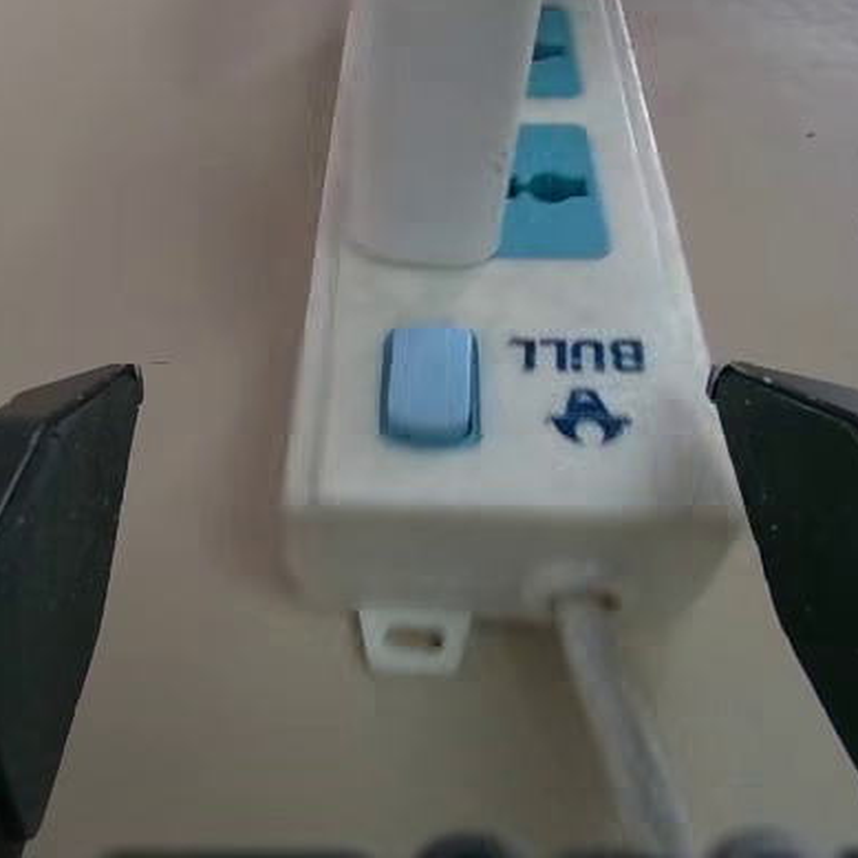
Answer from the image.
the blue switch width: 1.2 cm.
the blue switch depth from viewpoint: 10.8 cm.
